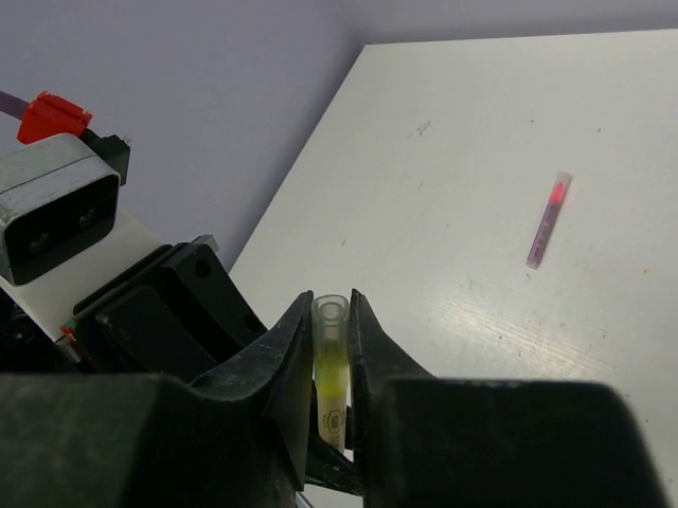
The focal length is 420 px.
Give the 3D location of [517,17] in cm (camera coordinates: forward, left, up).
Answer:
(59.3, -24.5, 33.8)

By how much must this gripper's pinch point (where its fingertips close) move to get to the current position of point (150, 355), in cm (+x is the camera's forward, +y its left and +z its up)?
(0.5, 6.8, -2.0)

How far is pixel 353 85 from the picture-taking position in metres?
0.797

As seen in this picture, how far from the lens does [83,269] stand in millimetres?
163

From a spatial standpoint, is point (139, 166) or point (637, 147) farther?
point (139, 166)

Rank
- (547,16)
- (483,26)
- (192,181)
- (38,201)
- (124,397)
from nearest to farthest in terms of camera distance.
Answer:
(124,397) → (38,201) → (547,16) → (483,26) → (192,181)

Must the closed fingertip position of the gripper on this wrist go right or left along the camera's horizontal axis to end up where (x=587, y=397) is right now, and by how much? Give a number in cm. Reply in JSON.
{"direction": "right", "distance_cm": 2.5}

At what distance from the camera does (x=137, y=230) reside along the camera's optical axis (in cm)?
18.1

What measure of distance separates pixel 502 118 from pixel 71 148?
0.546m

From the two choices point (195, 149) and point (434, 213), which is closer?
point (434, 213)

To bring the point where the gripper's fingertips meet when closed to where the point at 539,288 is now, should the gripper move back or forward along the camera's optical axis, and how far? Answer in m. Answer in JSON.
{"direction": "forward", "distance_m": 0.300}

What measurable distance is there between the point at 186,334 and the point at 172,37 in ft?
2.010

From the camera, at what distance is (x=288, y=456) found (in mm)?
80

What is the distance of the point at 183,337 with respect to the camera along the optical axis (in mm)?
165

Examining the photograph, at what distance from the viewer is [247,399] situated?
0.057m

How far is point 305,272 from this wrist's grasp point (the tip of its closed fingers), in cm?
51.7

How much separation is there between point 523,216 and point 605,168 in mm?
99

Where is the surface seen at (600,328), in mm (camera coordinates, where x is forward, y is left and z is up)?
(401, -245, -75)

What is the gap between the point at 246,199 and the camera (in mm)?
785

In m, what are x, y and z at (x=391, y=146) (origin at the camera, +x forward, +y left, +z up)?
(0.669, -0.070, 0.169)

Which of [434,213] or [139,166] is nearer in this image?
[434,213]

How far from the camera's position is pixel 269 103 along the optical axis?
0.759 m

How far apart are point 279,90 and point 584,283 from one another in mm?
600

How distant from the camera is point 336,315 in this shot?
13.2 cm

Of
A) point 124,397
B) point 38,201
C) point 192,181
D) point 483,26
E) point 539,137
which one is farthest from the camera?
point 192,181

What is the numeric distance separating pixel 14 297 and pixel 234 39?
652mm

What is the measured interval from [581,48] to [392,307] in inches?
16.59
